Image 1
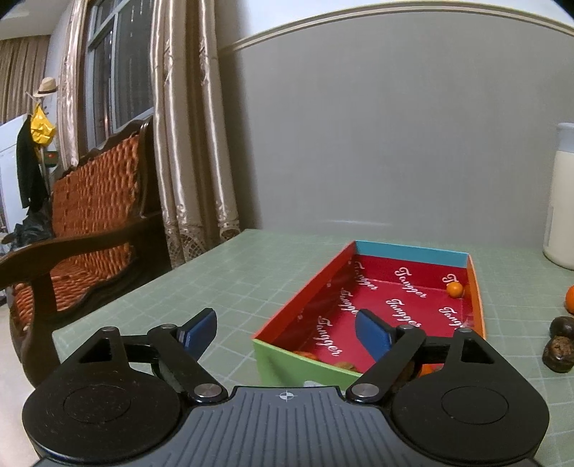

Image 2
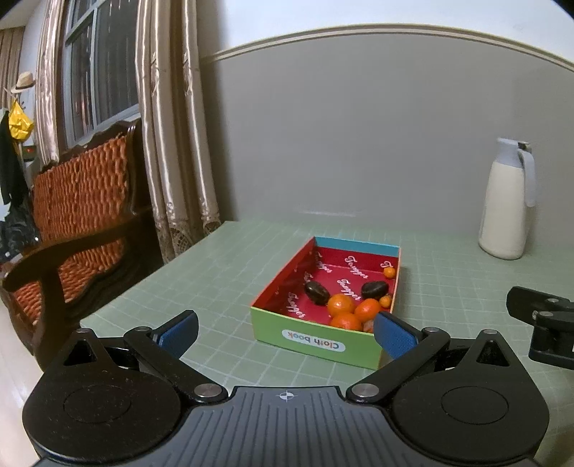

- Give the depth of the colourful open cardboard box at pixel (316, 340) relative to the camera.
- 0.306 metres
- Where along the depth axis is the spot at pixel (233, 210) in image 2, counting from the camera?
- 0.902 metres
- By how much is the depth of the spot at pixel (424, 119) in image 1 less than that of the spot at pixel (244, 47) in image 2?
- 0.172 metres
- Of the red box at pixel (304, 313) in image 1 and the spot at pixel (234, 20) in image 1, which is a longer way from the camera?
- The spot at pixel (234, 20) in image 1
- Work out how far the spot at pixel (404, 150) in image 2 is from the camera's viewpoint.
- 0.618 metres
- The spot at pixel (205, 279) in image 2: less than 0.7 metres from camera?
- Yes
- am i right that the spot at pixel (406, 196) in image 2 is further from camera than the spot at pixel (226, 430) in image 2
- Yes
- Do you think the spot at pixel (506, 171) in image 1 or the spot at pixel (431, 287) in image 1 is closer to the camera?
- The spot at pixel (431, 287) in image 1
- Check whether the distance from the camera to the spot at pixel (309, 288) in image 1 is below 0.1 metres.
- No
